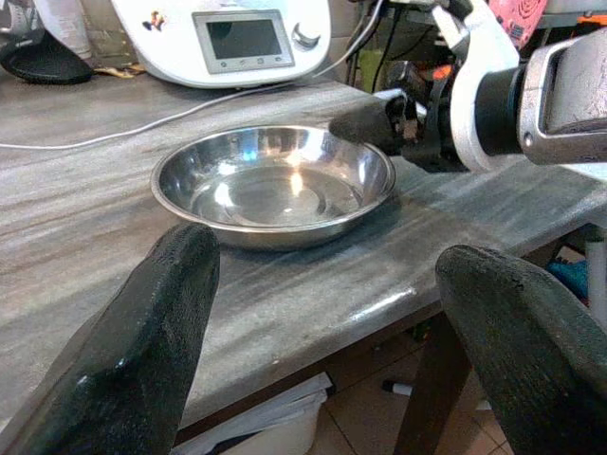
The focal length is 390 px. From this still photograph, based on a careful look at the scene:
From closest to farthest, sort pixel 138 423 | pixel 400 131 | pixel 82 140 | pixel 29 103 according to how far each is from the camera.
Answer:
pixel 138 423 < pixel 400 131 < pixel 82 140 < pixel 29 103

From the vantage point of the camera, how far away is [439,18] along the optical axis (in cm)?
23.4

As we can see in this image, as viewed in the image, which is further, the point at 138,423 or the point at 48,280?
the point at 48,280

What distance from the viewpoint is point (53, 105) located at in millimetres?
460

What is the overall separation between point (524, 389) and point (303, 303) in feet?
0.431

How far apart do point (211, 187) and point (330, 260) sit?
0.115 metres

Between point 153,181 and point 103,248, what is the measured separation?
0.049 m

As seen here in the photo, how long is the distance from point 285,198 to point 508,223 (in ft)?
0.491

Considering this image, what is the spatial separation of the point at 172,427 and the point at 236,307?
0.118m

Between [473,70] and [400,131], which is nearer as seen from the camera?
[473,70]

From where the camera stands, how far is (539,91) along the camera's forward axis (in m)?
0.185

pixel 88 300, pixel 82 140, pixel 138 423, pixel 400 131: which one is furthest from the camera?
pixel 82 140

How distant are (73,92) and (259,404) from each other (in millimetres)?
511

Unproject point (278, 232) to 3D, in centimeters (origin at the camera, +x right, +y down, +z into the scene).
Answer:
(-1.6, 0.4, 20.7)

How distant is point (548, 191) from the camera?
0.953ft

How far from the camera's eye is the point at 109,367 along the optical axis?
55mm

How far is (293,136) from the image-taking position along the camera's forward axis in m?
0.308

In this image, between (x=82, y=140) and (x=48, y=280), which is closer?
(x=48, y=280)

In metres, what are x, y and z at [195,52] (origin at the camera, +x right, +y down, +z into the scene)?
(-0.140, -0.213, 0.474)

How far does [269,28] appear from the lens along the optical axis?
0.518m

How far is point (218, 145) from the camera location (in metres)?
0.297

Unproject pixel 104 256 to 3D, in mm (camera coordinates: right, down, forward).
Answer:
(-118, 18, 222)

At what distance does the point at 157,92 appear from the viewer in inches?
20.21
